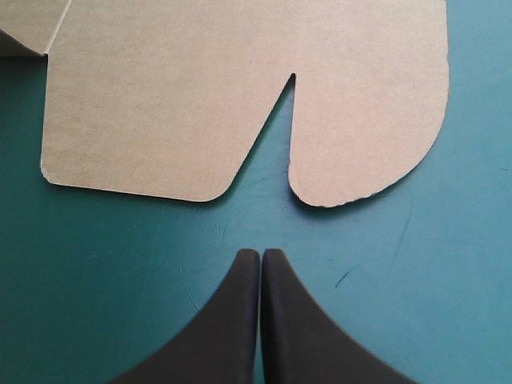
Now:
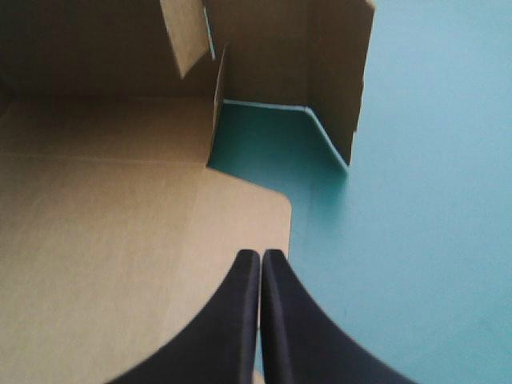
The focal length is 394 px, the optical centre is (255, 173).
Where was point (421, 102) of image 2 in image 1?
out of view
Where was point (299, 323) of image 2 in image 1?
on the gripper
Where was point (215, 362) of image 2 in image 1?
on the gripper
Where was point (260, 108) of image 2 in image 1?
out of view
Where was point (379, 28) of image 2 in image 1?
out of view
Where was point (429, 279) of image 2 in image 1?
out of view
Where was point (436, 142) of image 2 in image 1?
out of view
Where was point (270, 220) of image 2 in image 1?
out of view
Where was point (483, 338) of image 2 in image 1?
out of view
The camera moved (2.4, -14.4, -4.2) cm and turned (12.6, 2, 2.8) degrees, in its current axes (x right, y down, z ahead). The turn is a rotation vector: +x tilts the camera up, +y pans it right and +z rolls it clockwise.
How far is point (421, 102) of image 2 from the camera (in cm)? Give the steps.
Match in image 1: out of view, so can't triangulate
Estimated depth ≈ 45.4 cm
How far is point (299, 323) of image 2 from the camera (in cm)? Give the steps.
Match in image 1: it moves with the camera, so can't triangulate
Estimated depth ≈ 7.9 cm
